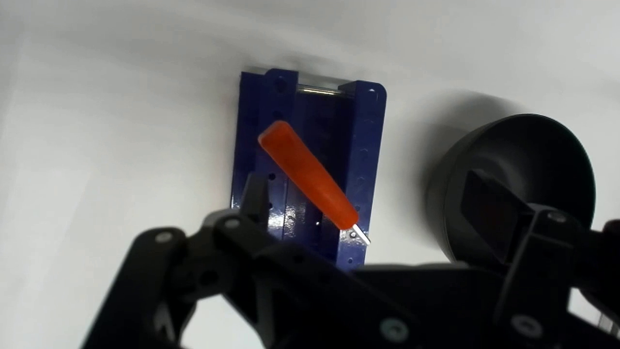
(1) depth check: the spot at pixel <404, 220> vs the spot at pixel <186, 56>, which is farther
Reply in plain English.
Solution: Measured from the camera, the farther of the spot at pixel <404, 220> and the spot at pixel <186, 56> is the spot at pixel <404, 220>.
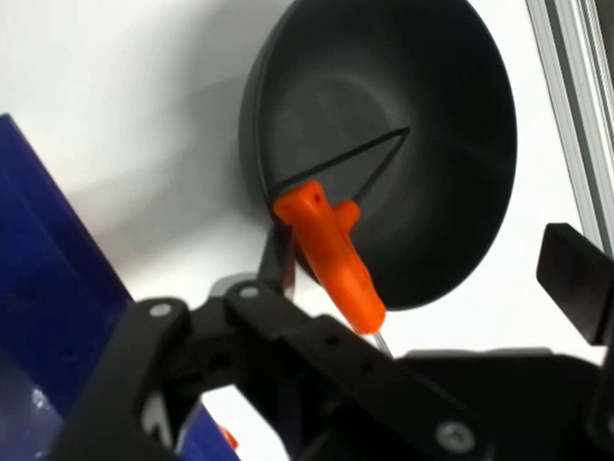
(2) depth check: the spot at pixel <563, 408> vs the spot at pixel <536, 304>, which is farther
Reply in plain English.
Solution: Measured from the camera, the farther of the spot at pixel <563, 408> and the spot at pixel <536, 304> is the spot at pixel <536, 304>.
